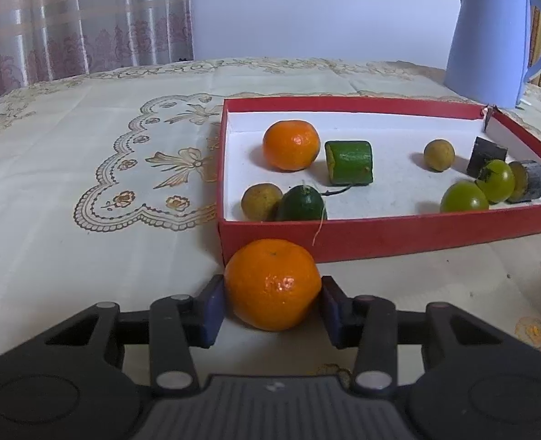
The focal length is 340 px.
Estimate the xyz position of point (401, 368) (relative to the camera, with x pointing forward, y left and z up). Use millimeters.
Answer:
(132, -57, -66)

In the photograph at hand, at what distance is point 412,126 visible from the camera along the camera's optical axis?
1.099ft

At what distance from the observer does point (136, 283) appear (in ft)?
0.569

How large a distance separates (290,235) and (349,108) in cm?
20.7

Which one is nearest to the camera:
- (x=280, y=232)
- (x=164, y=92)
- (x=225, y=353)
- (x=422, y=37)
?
(x=225, y=353)

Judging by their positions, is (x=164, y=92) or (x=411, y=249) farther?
(x=164, y=92)

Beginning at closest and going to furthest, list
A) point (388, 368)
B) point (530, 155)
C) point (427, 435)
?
point (427, 435), point (388, 368), point (530, 155)

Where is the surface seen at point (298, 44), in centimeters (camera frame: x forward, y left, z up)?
(109.8, -9.8, 62.3)

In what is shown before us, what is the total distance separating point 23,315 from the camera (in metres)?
0.146

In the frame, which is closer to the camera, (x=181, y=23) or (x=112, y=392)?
(x=112, y=392)

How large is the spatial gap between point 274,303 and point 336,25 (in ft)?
3.767

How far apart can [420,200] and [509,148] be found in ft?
0.598

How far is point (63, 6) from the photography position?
26.19 inches

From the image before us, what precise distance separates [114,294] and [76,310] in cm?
2.4

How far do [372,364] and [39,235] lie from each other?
0.750 ft

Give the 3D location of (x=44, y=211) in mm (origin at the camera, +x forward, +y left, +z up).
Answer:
(222, 175, 4)

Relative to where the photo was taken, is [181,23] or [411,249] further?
[181,23]

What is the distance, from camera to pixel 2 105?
449 millimetres

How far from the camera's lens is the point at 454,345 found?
0.224 feet

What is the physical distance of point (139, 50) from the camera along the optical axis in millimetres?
1035

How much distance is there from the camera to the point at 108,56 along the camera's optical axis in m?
0.860

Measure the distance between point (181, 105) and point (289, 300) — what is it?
0.333m

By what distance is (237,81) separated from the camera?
46.8 centimetres
